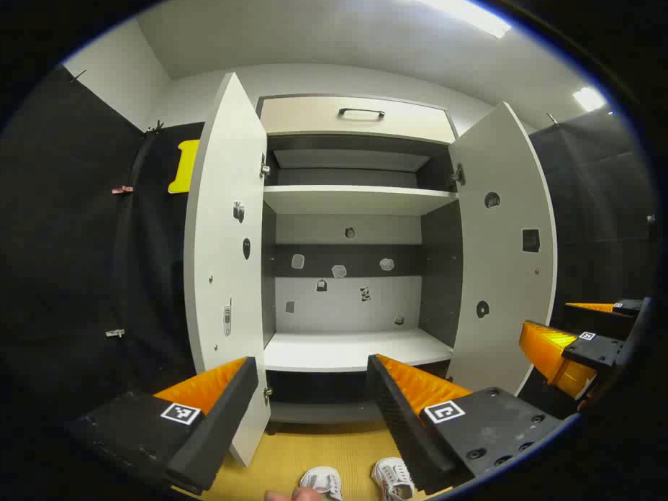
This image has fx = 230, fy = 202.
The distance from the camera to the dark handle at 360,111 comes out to 48.4 cm.
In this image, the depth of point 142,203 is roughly 74.6 cm.
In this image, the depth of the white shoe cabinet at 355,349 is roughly 56.1 cm.
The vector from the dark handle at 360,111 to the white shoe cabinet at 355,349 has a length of 69.9 cm.
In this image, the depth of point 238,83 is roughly 26.3 cm.
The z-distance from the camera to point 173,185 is 79.5 cm.
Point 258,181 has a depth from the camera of 44.3 cm.
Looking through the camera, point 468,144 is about 41.9 cm away.
